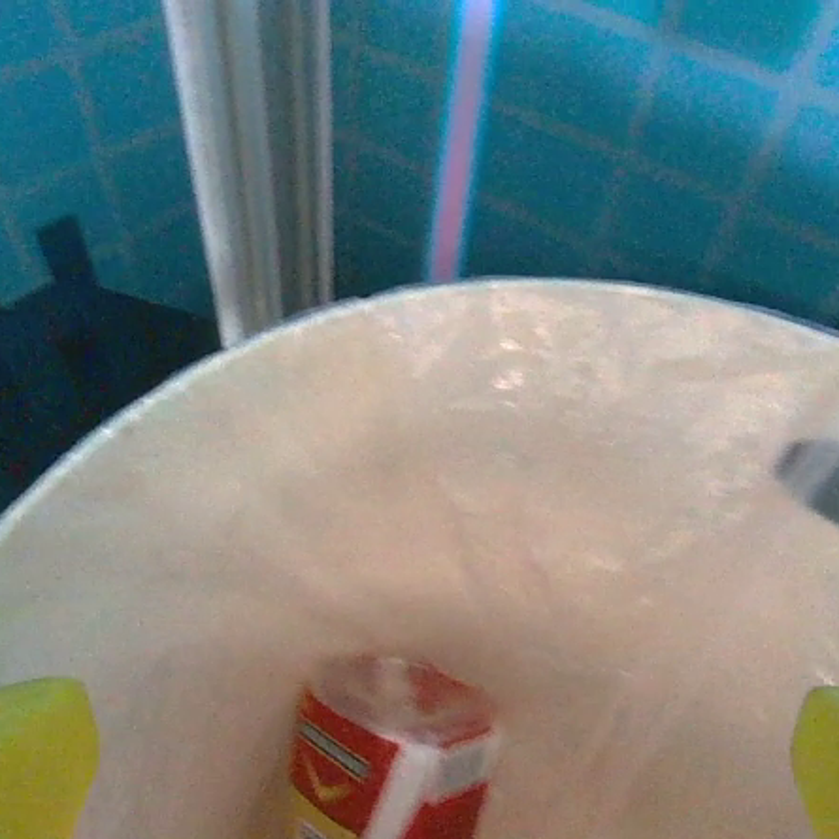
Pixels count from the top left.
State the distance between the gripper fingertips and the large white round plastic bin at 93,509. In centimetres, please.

8.0 centimetres

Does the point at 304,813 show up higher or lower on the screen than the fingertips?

lower

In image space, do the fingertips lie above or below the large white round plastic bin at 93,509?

below

